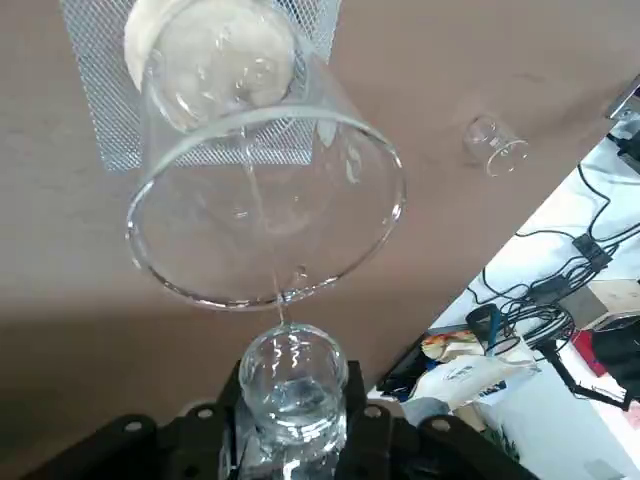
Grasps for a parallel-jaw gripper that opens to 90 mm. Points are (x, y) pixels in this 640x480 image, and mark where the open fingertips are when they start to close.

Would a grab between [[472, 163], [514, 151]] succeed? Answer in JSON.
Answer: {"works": true}

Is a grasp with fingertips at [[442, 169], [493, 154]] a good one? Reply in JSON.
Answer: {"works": false, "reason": "misses"}

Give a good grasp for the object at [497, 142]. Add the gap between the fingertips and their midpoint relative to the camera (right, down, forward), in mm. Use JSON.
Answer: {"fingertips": [[478, 151], [525, 138]], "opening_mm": 62, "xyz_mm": [215, -115, 458]}

